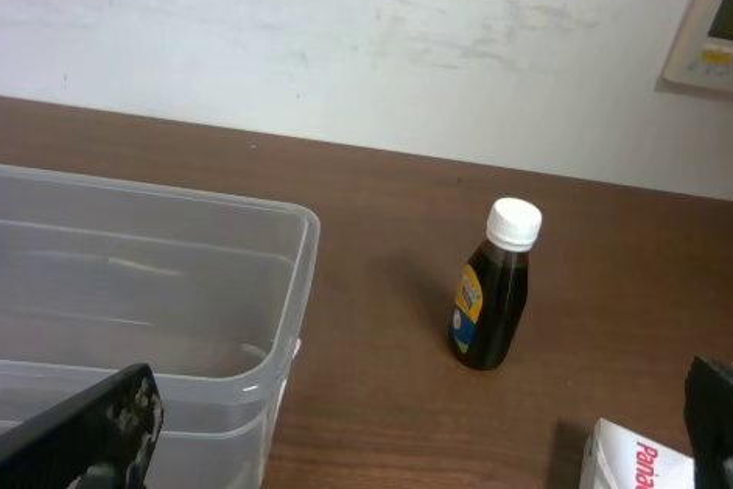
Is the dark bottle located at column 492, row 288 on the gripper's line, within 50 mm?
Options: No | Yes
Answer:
No
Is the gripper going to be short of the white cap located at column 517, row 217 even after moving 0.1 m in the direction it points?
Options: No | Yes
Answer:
Yes
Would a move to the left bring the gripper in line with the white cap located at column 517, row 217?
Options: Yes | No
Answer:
No
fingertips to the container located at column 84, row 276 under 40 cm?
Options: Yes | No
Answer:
Yes
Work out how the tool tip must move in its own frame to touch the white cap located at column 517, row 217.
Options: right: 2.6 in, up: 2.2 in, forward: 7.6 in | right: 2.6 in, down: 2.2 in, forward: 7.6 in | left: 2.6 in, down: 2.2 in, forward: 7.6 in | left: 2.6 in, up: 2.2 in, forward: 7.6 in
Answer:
right: 2.6 in, down: 2.2 in, forward: 7.6 in
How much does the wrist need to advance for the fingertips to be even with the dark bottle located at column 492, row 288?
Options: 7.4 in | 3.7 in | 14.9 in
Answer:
7.4 in
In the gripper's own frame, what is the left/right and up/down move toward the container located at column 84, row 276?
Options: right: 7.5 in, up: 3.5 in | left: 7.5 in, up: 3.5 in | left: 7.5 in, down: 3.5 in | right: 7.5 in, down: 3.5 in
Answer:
left: 7.5 in, down: 3.5 in
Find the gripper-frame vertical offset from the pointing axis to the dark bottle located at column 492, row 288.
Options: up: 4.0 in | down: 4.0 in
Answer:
down: 4.0 in
